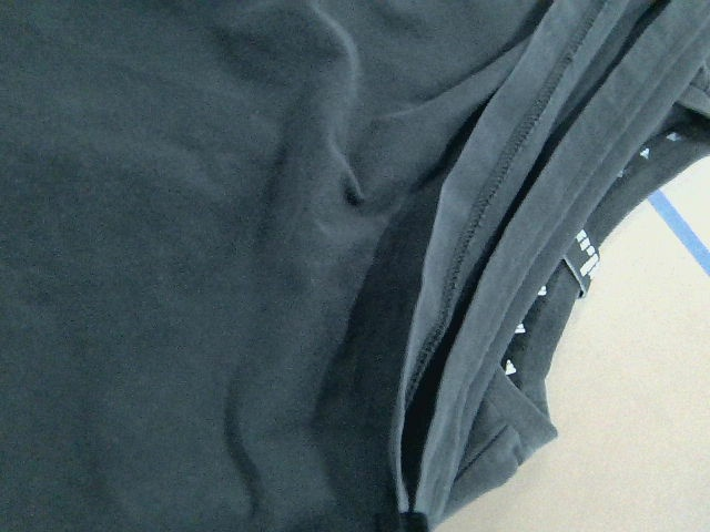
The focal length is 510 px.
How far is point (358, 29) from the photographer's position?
205mm

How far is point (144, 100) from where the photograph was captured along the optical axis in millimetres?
180

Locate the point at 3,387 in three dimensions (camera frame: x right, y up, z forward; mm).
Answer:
(-108, -38, 157)

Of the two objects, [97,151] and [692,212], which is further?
[692,212]

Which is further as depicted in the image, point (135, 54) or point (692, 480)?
point (692, 480)

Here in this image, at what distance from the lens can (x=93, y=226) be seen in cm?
16.9

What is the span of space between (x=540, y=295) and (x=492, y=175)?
59 millimetres

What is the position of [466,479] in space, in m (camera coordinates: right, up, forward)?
(0.042, -0.081, 0.193)

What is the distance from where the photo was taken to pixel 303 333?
183 millimetres

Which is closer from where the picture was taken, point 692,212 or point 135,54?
point 135,54

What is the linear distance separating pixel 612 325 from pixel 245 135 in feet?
0.62

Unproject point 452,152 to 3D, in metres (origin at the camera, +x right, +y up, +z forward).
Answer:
(0.039, 0.046, 0.210)

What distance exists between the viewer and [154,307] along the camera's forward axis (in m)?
0.17

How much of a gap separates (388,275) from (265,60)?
0.09m

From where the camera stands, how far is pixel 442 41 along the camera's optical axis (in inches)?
8.50

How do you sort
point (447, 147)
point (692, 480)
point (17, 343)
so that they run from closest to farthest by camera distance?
1. point (17, 343)
2. point (447, 147)
3. point (692, 480)

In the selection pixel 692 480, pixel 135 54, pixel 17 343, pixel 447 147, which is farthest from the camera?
pixel 692 480

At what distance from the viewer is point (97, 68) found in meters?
0.18

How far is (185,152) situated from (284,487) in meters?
0.12

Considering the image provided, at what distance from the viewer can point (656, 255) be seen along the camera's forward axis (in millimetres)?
258

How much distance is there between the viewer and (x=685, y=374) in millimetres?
260

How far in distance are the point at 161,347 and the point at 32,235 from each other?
5.4 cm

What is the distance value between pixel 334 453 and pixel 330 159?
0.11 m
